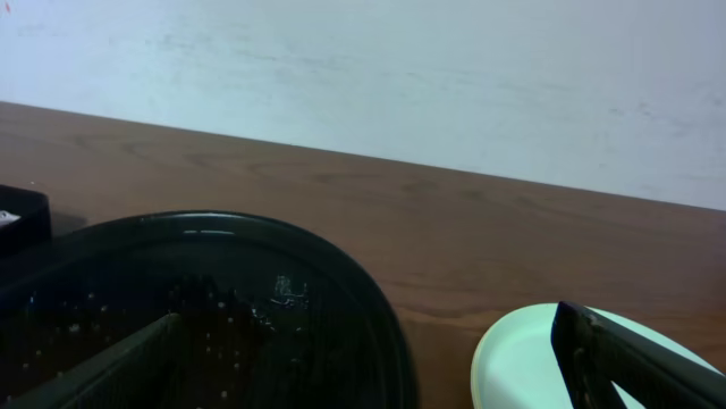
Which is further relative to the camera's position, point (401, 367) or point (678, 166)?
point (678, 166)

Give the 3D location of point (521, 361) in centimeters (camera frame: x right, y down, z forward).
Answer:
(12.8, 12.5, 28.9)

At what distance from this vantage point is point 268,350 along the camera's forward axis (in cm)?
27.7

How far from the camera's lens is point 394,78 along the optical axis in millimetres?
563

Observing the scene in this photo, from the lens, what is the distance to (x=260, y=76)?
0.59 metres

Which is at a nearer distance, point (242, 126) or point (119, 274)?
point (119, 274)

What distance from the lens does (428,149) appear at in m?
0.61

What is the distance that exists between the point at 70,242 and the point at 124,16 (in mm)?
418

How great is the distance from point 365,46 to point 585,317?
1.750 feet

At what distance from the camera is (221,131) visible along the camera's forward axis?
645mm

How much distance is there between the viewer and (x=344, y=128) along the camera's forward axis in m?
0.61

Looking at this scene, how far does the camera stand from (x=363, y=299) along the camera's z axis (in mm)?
321

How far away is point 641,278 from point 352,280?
1.068ft

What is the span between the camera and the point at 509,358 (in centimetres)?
28.9

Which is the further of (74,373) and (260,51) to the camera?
(260,51)

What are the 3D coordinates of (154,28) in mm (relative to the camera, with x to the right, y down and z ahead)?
(-325, -276, 578)

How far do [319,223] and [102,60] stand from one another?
501mm
